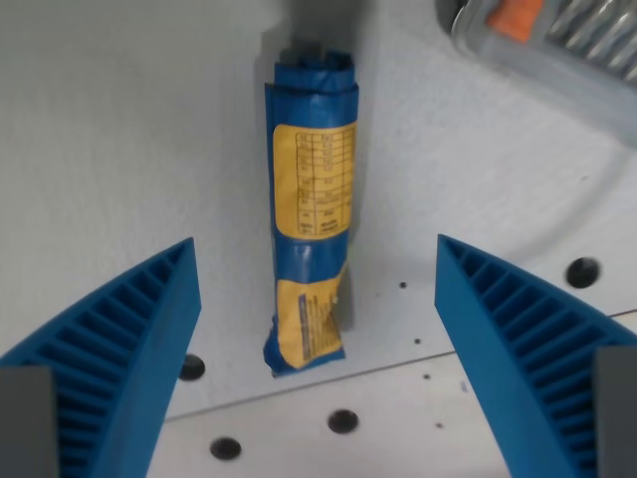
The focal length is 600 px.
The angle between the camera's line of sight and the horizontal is 63°.
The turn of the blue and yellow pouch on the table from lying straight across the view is 89°.
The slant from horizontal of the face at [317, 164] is 1°.
